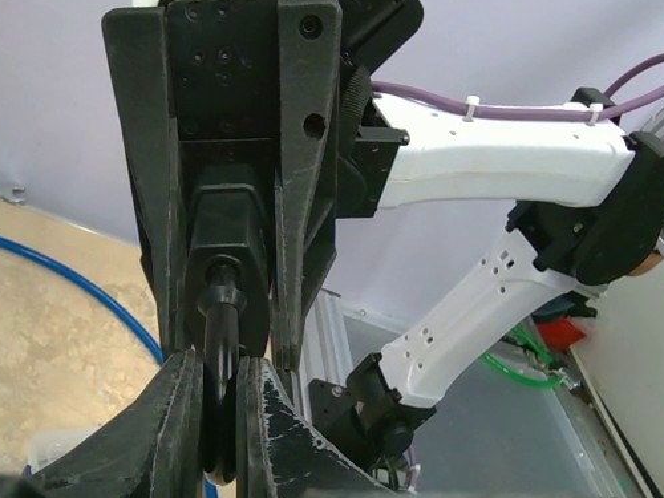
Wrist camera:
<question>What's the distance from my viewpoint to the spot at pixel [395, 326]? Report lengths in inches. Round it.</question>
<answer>38</answer>
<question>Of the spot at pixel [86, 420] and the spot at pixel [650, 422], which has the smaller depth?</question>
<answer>spot at pixel [86, 420]</answer>
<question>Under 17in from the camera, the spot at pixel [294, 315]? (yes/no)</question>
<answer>Yes</answer>
